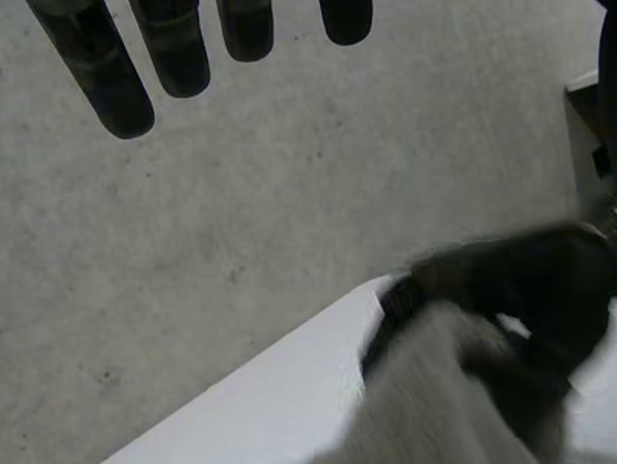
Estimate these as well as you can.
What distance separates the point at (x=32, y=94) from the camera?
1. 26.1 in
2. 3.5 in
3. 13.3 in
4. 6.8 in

1.

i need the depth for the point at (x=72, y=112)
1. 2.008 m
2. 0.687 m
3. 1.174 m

2.

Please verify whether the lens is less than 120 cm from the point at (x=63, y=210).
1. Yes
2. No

1.

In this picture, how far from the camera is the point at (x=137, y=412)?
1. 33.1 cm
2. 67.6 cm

2.

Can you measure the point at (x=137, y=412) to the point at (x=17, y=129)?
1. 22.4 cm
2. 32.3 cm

2.

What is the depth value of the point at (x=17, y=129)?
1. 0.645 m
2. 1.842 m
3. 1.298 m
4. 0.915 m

1.

